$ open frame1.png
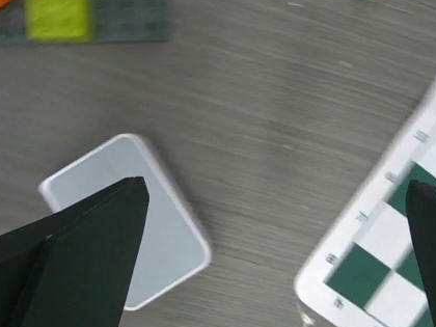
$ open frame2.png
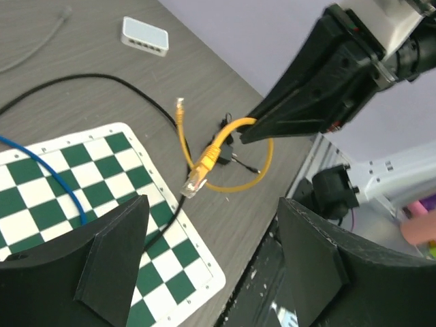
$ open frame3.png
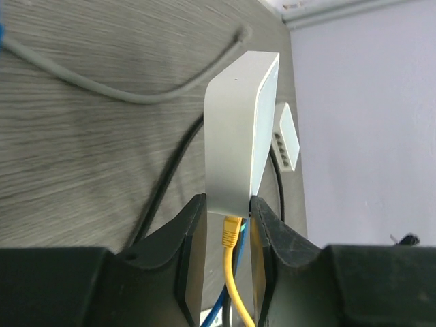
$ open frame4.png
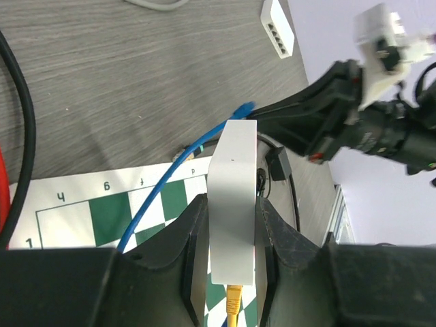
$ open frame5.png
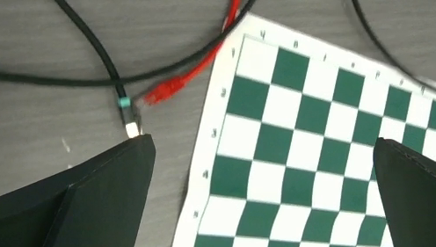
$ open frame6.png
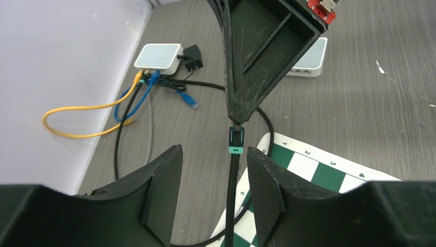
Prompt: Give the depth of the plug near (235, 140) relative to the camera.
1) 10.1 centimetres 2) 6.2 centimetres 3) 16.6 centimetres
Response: 3

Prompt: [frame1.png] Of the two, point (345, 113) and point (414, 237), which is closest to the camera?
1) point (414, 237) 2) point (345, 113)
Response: 1

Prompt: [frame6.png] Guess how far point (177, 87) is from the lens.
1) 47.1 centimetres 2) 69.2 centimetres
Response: 1

